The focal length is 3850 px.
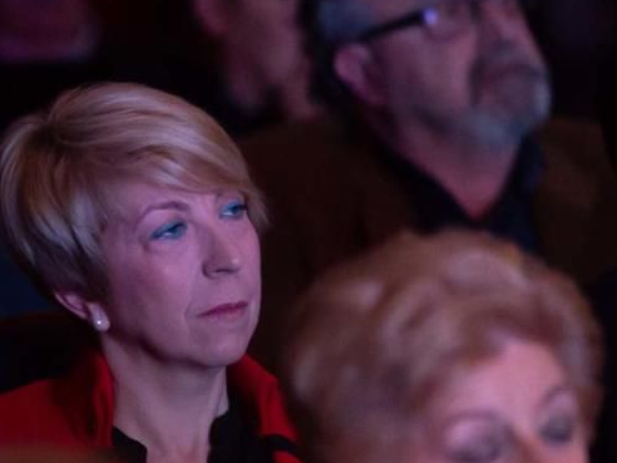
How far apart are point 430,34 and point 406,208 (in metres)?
0.44

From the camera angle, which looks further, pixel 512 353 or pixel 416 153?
pixel 416 153

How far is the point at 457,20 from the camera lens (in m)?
7.12

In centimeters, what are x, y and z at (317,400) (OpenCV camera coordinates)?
(1, 16, 365)

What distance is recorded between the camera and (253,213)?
16.2 ft

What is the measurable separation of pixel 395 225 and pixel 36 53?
268cm

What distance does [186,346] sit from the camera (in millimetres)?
4770

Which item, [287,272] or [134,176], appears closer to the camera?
[134,176]

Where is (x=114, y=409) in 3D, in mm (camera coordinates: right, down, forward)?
(-242, 222, 4803)

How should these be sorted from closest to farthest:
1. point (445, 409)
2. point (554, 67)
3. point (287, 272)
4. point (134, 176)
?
point (445, 409)
point (134, 176)
point (287, 272)
point (554, 67)

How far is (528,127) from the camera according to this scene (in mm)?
7014

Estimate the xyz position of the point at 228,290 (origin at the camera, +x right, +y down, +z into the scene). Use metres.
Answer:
(-0.10, 0.07, 4.78)

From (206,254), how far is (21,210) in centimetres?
26

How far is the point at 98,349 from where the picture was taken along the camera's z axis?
4935 mm

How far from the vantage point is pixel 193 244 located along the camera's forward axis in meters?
4.79

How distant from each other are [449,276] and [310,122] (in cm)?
349

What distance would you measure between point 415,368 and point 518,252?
32 centimetres

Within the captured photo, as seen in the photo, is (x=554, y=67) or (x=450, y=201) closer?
(x=450, y=201)

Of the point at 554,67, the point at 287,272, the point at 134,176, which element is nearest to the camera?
the point at 134,176

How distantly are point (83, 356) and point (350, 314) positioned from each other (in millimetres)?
1355

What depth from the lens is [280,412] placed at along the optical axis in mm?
4929

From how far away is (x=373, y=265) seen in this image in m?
3.73

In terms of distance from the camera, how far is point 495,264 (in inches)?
146
